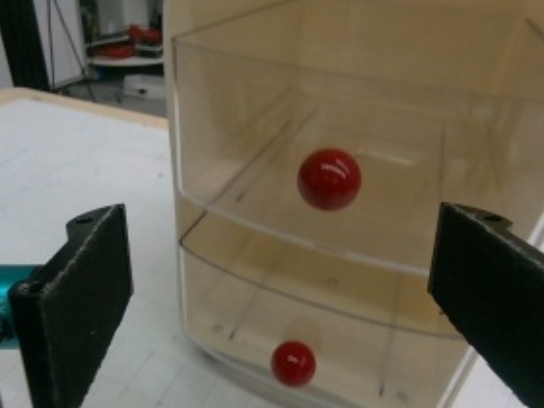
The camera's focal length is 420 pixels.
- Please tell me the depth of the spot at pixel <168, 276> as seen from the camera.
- around 27.2 cm
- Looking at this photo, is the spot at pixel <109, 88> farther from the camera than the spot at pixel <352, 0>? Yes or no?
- yes
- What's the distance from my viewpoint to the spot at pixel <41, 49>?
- around 121.9 cm
